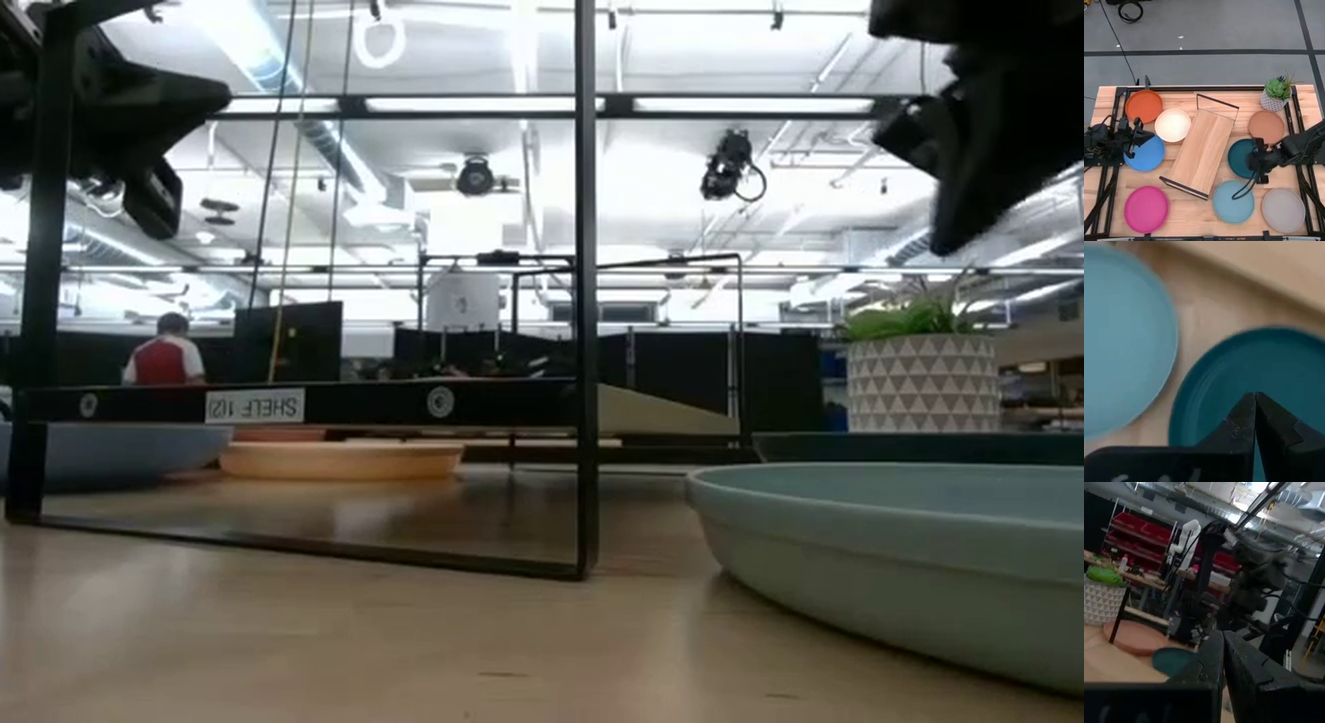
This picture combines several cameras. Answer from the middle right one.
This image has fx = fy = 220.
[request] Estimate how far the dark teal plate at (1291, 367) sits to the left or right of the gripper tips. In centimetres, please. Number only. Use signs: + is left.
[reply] -4.7
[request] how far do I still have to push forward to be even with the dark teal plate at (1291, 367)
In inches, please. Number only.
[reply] 4.7
